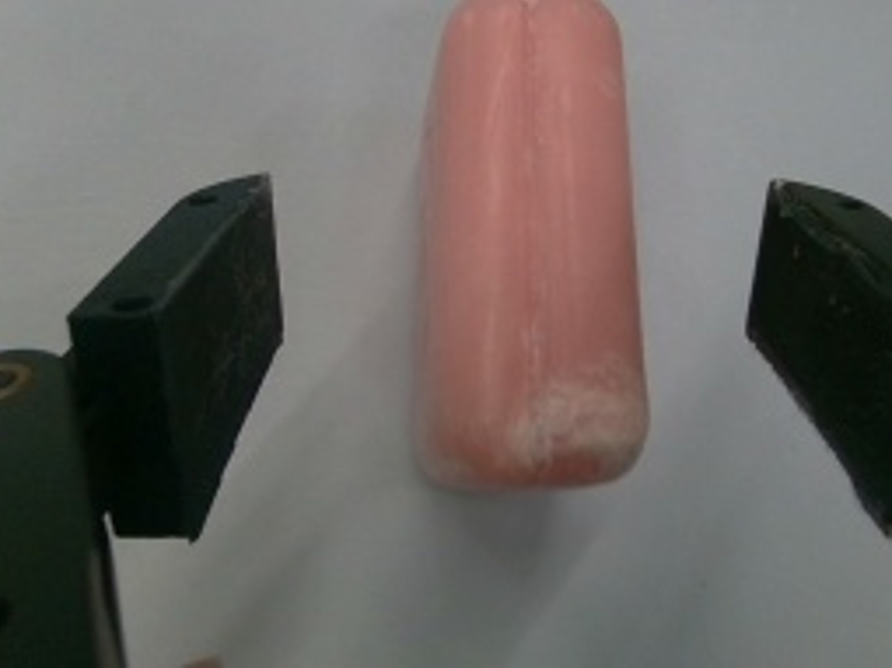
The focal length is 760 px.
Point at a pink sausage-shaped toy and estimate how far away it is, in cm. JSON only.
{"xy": [533, 400], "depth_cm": 9.9}
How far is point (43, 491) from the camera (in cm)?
5.9
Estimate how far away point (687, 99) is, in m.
0.179
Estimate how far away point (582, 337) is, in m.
0.101
